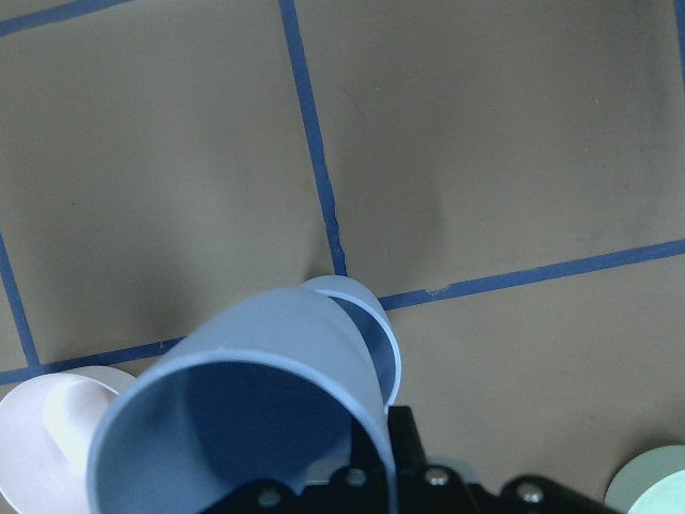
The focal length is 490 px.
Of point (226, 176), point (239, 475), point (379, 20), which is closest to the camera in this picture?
point (239, 475)

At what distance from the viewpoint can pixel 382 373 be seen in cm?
32.0

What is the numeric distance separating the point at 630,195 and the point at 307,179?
0.700 ft

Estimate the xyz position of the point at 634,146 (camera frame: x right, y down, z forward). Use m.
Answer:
(0.184, -0.070, 0.319)

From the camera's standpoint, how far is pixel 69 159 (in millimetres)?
342

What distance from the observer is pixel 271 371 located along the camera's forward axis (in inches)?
8.99

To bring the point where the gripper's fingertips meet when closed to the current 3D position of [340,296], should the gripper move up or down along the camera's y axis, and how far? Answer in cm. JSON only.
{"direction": "up", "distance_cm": 3.6}

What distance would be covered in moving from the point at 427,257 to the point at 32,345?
0.970ft

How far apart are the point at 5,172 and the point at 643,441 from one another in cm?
48.8

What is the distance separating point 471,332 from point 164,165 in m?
0.241

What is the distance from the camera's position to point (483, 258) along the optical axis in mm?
335

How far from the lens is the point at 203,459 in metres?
0.173

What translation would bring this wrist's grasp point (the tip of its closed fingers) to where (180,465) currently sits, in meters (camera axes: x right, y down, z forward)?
(-0.066, 0.009, 0.002)

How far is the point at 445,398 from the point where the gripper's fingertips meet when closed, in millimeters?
205

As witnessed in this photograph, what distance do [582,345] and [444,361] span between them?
0.095m

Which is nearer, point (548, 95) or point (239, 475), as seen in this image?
point (239, 475)

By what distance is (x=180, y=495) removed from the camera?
153mm

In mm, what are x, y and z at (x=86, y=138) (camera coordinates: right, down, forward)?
(-180, -79, 339)

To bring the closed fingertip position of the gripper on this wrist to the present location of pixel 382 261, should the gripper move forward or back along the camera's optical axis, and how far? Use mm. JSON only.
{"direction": "forward", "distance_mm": 180}

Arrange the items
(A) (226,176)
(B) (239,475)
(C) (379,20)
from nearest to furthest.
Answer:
(B) (239,475) → (C) (379,20) → (A) (226,176)

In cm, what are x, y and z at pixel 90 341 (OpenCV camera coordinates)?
(-18.9, 6.4, 36.0)

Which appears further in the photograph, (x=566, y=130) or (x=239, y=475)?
(x=566, y=130)

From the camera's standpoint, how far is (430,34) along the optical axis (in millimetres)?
316

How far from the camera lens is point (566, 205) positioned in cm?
32.7

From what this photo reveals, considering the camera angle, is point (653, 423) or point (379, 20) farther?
point (653, 423)

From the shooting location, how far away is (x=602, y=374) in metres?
0.342

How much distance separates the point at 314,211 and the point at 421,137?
0.087m
